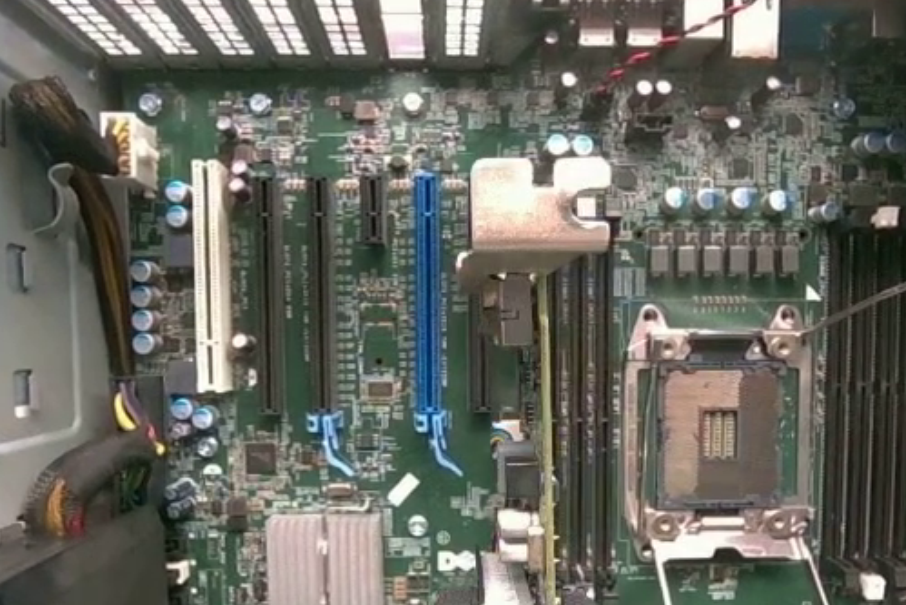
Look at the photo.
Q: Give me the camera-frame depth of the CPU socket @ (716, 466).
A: 28.6 centimeters
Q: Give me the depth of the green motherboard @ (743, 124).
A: 28.0 centimeters
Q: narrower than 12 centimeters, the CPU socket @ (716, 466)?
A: yes
